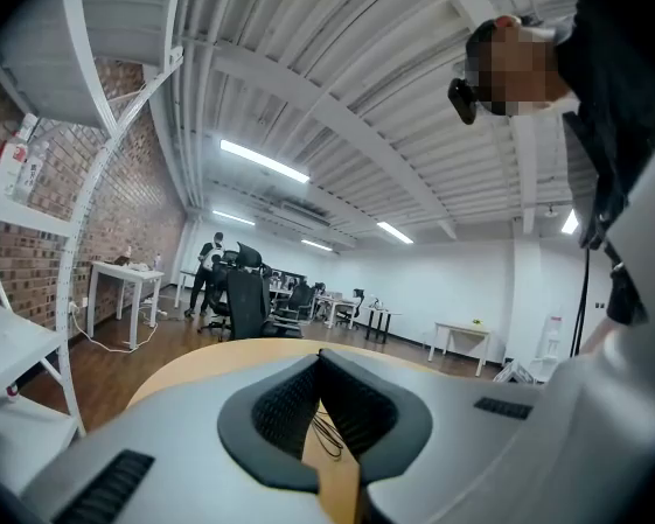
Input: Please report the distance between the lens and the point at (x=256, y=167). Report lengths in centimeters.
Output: Maybe 270.6 centimeters.
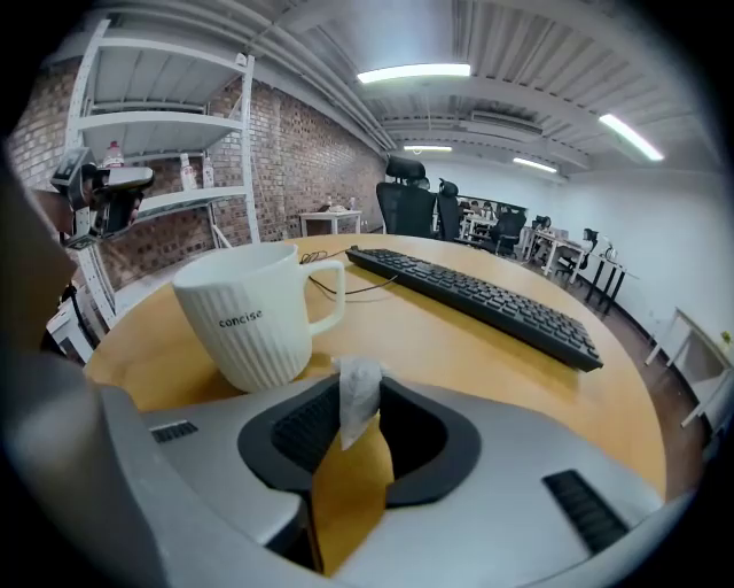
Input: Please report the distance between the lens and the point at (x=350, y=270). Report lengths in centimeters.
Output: Maybe 34.7 centimeters.
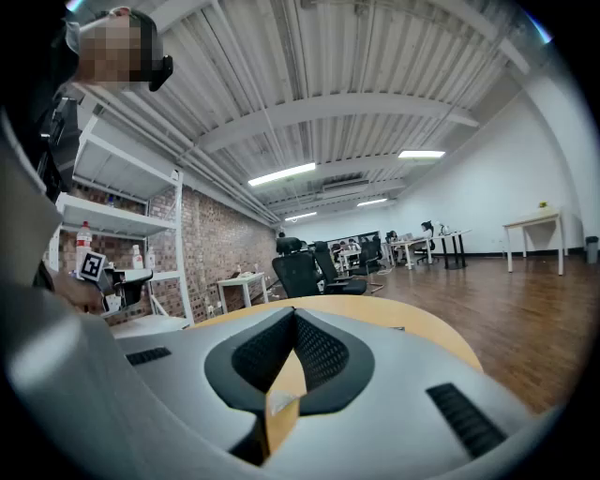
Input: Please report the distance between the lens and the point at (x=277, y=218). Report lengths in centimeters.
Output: Maybe 482.1 centimeters.
